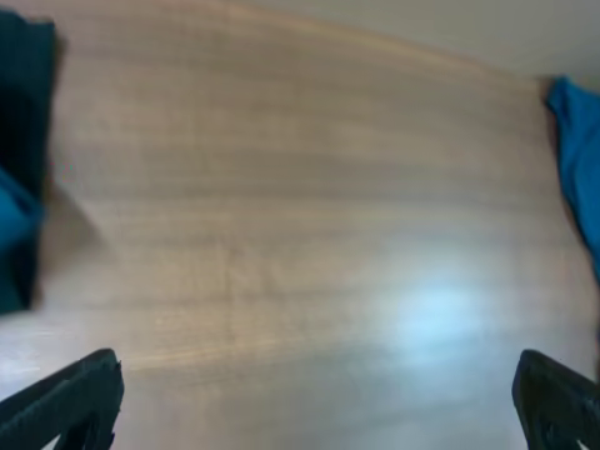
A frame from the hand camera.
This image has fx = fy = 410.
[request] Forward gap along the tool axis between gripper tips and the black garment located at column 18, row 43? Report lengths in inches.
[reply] 11
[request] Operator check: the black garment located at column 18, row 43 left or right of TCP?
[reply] left
